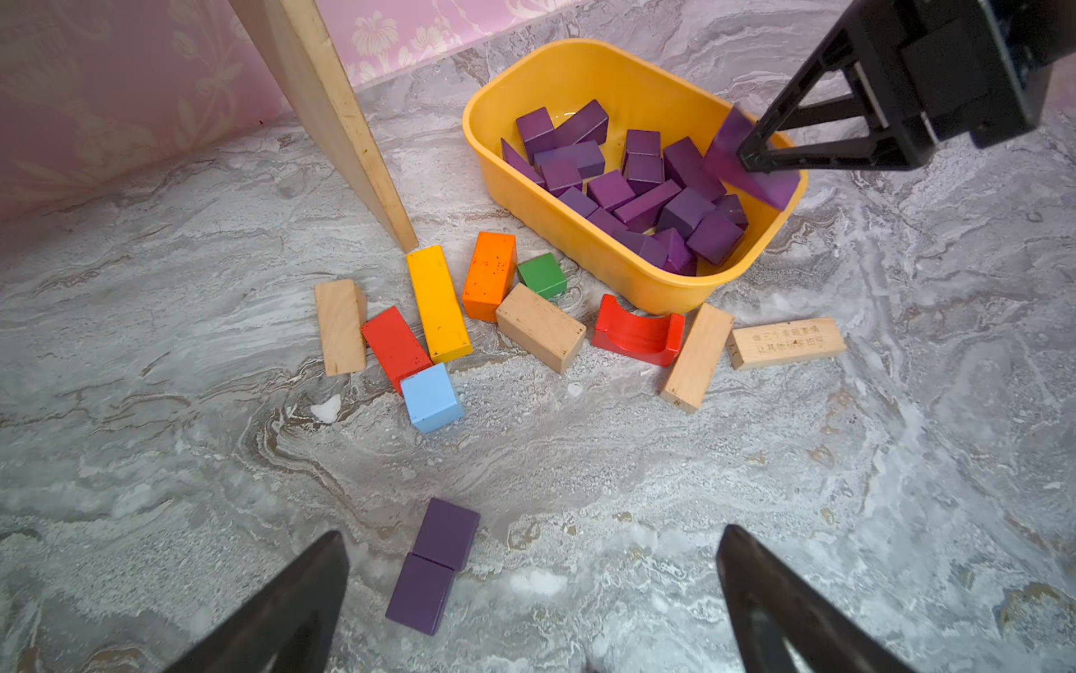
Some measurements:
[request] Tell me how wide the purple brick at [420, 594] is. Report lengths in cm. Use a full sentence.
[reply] Measured across, the purple brick at [420, 594] comes to 3.0 centimeters.
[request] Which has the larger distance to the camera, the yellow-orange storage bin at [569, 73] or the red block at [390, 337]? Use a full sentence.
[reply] Between the yellow-orange storage bin at [569, 73] and the red block at [390, 337], the more distant from the lens is the yellow-orange storage bin.
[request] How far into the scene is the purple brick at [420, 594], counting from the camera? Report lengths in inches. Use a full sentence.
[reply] The z-distance from the camera to the purple brick at [420, 594] is 8.2 inches.
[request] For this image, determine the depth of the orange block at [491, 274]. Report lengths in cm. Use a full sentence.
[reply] The orange block at [491, 274] has a depth from the camera of 27.9 centimeters.
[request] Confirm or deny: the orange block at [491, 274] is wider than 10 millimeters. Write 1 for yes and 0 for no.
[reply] 1
